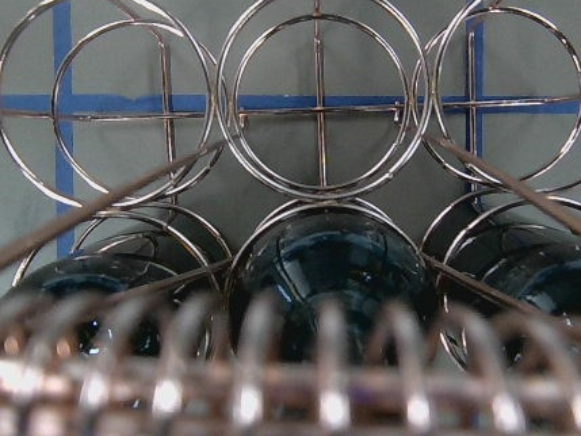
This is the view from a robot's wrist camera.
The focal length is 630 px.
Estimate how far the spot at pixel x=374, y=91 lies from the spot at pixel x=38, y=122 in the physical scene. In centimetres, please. 19.5 centimetres
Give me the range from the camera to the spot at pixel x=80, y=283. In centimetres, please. 23.5 centimetres
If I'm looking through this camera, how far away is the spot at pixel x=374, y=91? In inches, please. 14.1 inches
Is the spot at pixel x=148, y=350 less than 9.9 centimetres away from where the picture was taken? no
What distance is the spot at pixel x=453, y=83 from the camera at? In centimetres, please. 35.6 centimetres
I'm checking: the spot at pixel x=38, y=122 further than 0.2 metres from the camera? yes
